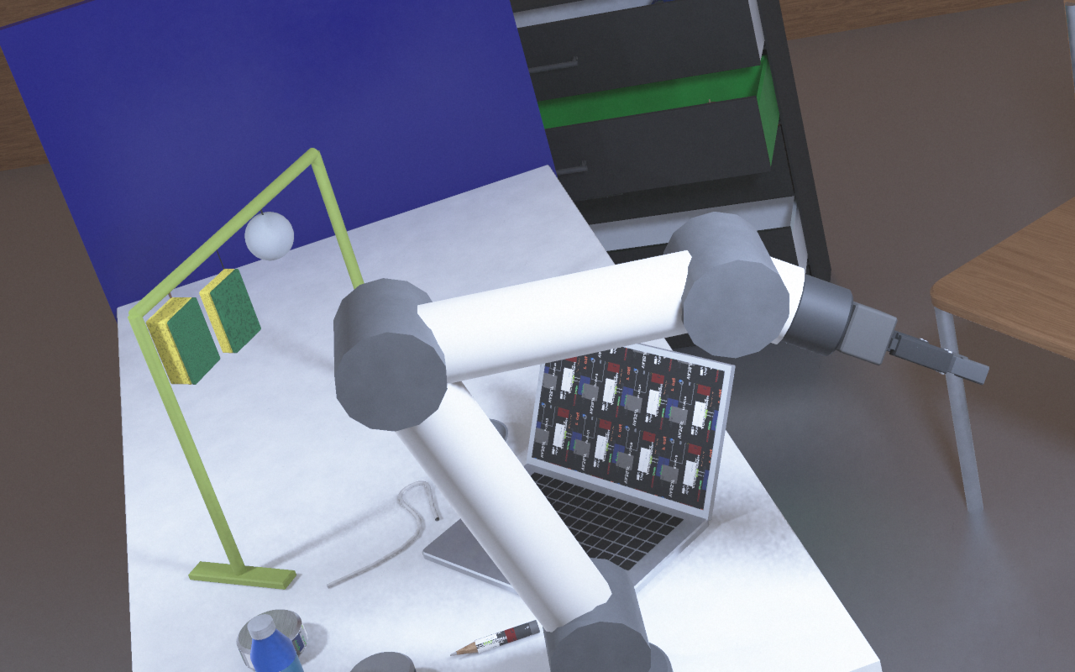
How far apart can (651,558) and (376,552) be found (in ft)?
1.31

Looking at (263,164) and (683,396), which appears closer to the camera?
(683,396)

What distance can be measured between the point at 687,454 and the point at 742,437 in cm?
135.6

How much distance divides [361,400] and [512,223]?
1.47 meters

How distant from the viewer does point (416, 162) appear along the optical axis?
3.29 meters

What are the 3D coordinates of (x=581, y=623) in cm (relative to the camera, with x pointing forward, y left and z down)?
(188.4, -4.6, 30.3)

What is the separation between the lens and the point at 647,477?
90.82 inches

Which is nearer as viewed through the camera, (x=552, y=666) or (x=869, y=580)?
(x=552, y=666)

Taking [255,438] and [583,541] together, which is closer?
[583,541]

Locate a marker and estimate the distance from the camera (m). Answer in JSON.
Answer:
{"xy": [500, 638], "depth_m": 2.135}

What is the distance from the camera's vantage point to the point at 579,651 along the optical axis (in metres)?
1.90

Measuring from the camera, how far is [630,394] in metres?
2.33

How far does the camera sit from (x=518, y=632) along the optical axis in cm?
213.6

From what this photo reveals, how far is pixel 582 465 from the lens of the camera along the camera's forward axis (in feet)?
7.82

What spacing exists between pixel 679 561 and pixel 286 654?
49.1 centimetres

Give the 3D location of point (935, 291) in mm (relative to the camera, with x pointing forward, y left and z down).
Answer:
(2992, -665, -74)

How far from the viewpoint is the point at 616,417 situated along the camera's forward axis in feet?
7.70

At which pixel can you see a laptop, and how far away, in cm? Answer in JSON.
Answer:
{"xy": [619, 458], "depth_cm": 234.0}

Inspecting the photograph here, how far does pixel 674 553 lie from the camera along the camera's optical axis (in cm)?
220.2
